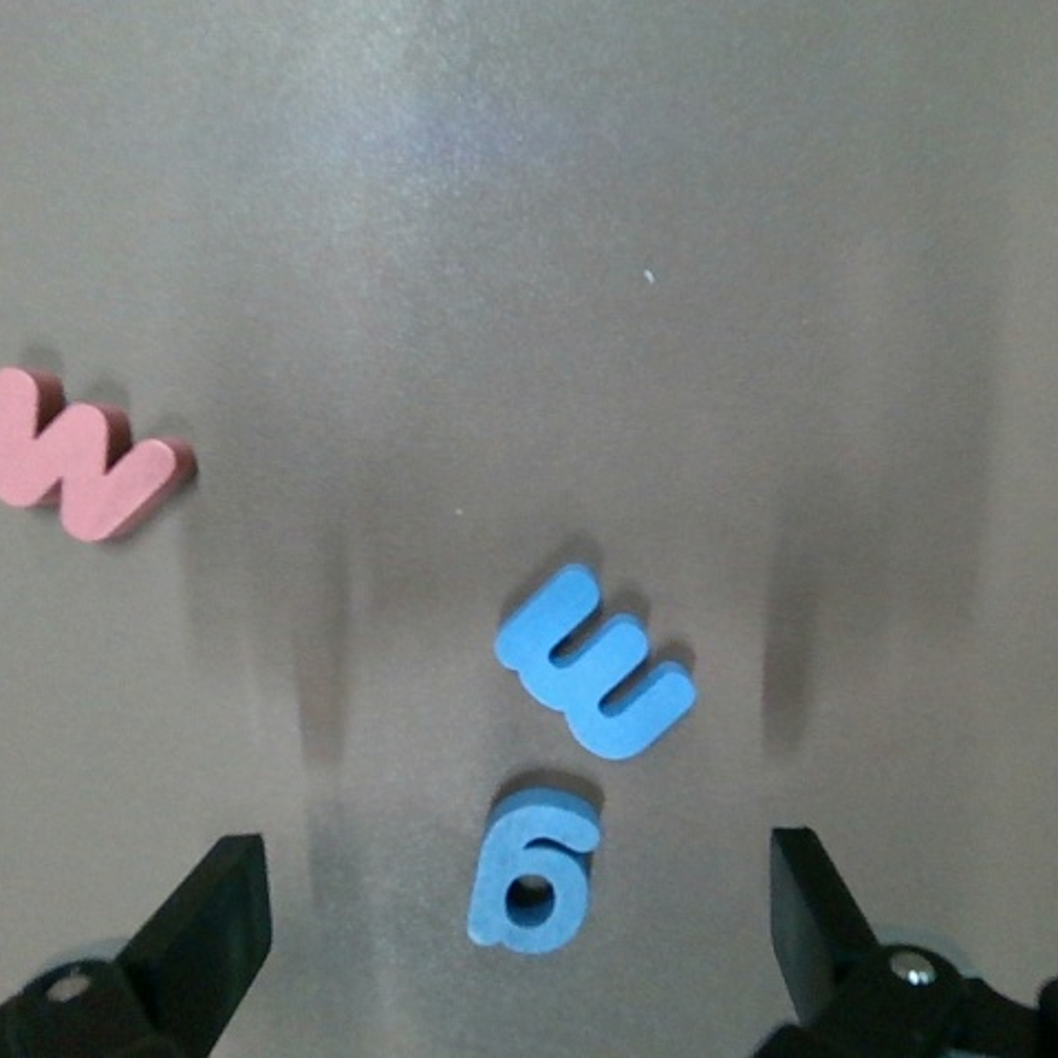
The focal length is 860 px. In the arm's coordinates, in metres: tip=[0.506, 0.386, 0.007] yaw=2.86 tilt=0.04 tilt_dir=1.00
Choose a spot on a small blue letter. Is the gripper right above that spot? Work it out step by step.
Small blue letter: pixel (541, 836)
Going straight down, the gripper lands at: (523, 830)
Offset right in the image ≈ 0.003 m
Offset up in the image ≈ -0.003 m
Image right, in the arm's axes = (cos(yaw), sin(yaw)) = (cos(2.86), sin(2.86)) = (-0.961, 0.278)
Image up, in the arm's axes = (-sin(yaw), cos(yaw)) = (-0.278, -0.961)
Move = offset right * image right + offset up * image up = 0.003 * (-0.961, 0.278) + (-0.003) * (-0.278, -0.961) = (-0.002, 0.004) m
Goal = tip + move = (0.506, 0.386) + (-0.002, 0.004) = (0.504, 0.390) m
Distance to move = sqrt((-0.002)^2 + 0.004^2) = 0.004 m
Lined up (within 0.02 m)? 0.004 < 0.02, so yes
